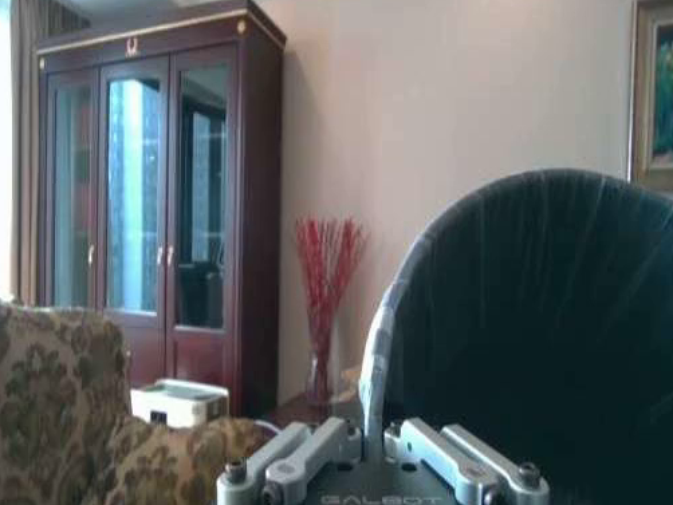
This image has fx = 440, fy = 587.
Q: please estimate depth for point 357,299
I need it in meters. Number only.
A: 2.43
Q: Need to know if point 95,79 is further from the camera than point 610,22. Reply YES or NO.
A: YES
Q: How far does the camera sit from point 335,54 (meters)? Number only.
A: 2.52
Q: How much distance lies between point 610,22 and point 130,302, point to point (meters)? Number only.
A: 2.70
